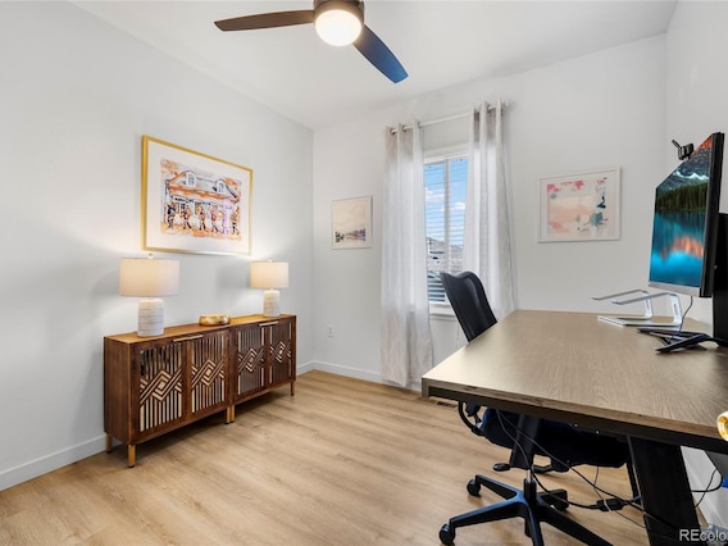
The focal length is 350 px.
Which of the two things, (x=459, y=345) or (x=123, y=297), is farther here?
(x=459, y=345)

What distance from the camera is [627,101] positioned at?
2475 millimetres

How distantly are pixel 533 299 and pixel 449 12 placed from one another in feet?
6.74

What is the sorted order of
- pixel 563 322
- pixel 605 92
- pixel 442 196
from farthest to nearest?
pixel 442 196, pixel 605 92, pixel 563 322

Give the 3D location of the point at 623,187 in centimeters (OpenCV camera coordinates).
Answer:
(181, -60, 249)

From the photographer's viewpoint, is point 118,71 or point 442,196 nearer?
point 118,71

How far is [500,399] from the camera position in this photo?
0.69 metres

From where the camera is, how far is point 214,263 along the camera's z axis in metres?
2.77

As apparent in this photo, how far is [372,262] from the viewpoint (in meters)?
3.49

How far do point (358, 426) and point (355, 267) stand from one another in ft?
5.26

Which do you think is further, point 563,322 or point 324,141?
point 324,141

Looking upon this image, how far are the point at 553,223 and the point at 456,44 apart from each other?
1471 millimetres

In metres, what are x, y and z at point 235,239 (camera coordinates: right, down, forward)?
(-1.10, -0.29, 2.91)

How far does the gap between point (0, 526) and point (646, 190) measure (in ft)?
13.1

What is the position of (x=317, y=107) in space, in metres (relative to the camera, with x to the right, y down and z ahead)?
(-0.46, -1.60, 3.32)

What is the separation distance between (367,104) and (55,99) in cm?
233

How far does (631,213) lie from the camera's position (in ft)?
8.10

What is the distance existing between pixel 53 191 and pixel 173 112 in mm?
1021

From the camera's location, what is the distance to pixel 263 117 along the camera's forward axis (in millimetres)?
3238

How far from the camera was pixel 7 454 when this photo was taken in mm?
1706

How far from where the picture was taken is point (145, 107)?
233 cm

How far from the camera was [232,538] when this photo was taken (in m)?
1.40

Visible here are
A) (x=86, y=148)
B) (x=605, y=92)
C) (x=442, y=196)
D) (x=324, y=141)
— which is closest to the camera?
(x=86, y=148)
